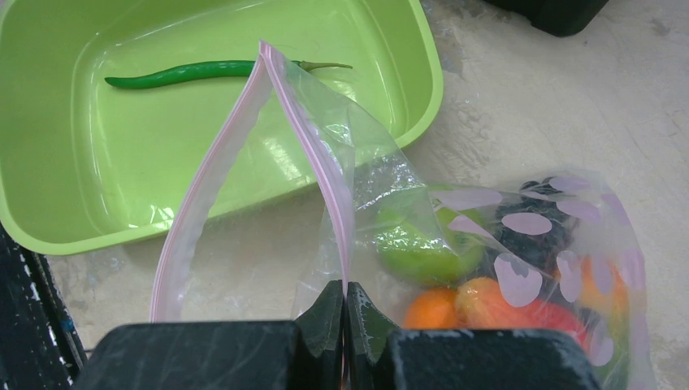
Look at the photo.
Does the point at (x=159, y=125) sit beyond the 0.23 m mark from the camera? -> Yes.
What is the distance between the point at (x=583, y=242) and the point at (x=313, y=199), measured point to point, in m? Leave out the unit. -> 0.214
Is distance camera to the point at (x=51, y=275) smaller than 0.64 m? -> Yes.
